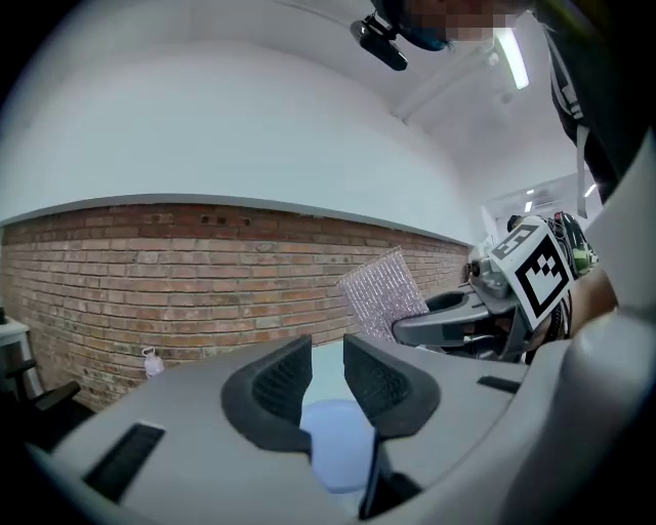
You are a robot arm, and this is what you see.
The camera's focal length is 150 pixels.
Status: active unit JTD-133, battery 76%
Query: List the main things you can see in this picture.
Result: Gripper jaws, brick wall, bubble-wrap-like sheet, second gripper, black-and-white marker, pale blue object, person
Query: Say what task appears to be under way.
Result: Two grippers seem to be in use, one of them holding a shiny, bubble-wrap-like sheet, though the exact goal isn't clear.
Query: What depth would a depth sensor at the camera report for the spot at column 461, row 179?
Result: 2234 mm.
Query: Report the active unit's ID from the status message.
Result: The active unit's ID is JTD-133.
Query: Estimate the distance that separates the spot at column 340, row 205 and the spot at column 441, row 137.
Result: 2741 mm.
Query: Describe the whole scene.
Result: A wide-angle view looks out over a pair of dark gripper jaws toward a room with a brick lower wall and a white upper wall. On the right, another gripper with a black-and-white square marker is next to a shiny, textured sheet. Part of a person with a blurred face shows at the top right, near a bright ceiling light.
Query: Determine the distance from the point @ column 385, row 291 to the spot at column 230, row 336.
Result: 724 mm.
